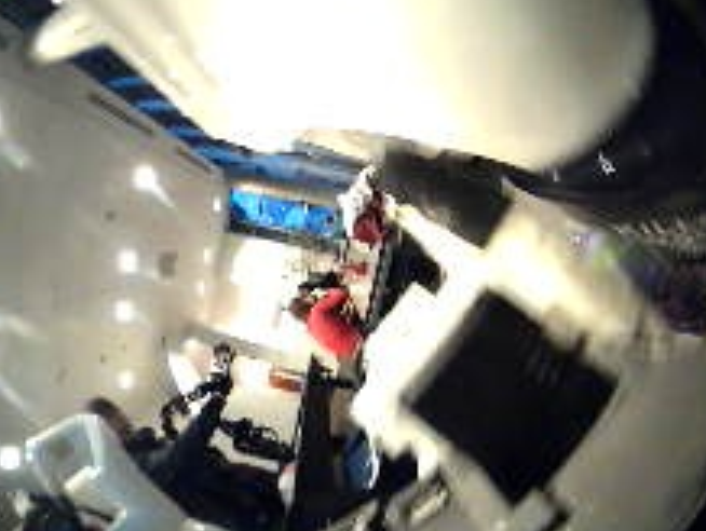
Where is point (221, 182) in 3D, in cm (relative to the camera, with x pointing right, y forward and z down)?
(-343.4, 569.9, -217.0)

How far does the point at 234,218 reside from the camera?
633.1 centimetres

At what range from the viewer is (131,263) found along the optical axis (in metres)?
3.13

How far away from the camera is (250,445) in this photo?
94.5 centimetres

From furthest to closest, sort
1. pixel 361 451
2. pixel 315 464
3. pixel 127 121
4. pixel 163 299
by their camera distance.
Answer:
pixel 163 299, pixel 127 121, pixel 361 451, pixel 315 464

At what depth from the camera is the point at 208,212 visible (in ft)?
17.51

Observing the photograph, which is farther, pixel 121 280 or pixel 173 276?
pixel 173 276

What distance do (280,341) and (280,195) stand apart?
382.1 centimetres

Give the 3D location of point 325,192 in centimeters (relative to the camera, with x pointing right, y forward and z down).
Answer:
(-68.8, 608.3, -186.6)

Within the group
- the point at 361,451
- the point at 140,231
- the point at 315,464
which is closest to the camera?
the point at 315,464

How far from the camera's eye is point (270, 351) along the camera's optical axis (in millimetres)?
6009

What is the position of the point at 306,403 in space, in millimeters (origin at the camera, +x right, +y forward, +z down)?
(-177, 888, 548)

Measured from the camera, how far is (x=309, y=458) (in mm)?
593

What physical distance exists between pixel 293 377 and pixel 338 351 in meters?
4.98

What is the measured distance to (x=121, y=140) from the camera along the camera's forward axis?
94.78 inches

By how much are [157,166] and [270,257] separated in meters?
3.60

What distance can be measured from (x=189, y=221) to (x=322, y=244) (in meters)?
3.38

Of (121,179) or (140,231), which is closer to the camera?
(121,179)

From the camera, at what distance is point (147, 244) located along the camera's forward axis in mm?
3472

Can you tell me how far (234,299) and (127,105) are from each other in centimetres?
510.0

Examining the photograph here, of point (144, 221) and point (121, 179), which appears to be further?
point (144, 221)

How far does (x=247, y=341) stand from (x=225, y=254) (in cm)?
245.5

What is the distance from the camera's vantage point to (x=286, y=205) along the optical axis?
6312mm
